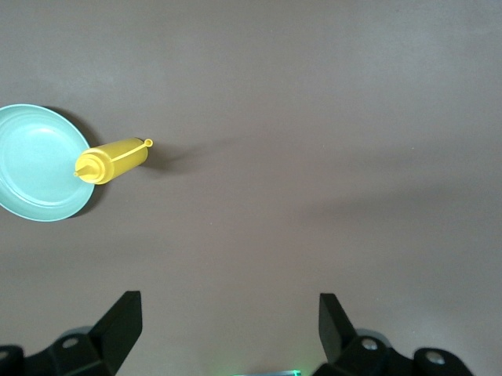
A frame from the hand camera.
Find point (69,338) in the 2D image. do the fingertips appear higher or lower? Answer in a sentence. In the 2D image, the fingertips appear higher than point (69,338).
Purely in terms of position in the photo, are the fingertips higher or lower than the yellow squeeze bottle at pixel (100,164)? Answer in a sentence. The fingertips are lower in the photo.
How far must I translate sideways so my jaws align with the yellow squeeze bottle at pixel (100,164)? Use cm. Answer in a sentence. The arm's lateral step to align the jaws with the yellow squeeze bottle at pixel (100,164) is 17.7 cm left.
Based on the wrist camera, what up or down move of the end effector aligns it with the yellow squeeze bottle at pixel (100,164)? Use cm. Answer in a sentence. Relative to where the jaws point in the wrist view, the yellow squeeze bottle at pixel (100,164) is 6.6 cm up.
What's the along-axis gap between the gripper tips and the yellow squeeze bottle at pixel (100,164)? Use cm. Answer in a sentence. The approach-axis offset between the TCP and the yellow squeeze bottle at pixel (100,164) is 22.1 cm.
